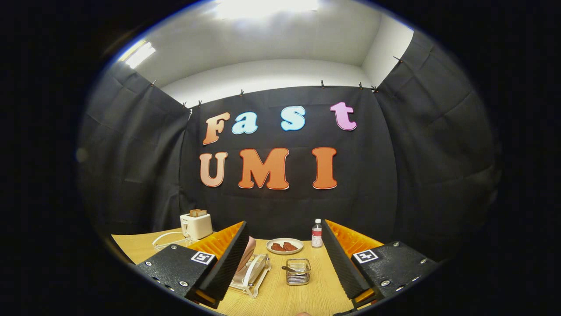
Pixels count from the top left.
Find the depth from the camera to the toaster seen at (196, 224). 23.5 inches
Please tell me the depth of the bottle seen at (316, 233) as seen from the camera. 24.0 inches
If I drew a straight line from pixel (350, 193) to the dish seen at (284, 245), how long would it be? 20.8 inches
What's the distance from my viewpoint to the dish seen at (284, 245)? 24.6 inches
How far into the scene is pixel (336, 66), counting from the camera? 56.9 inches
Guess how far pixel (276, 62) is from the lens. 60.8 inches
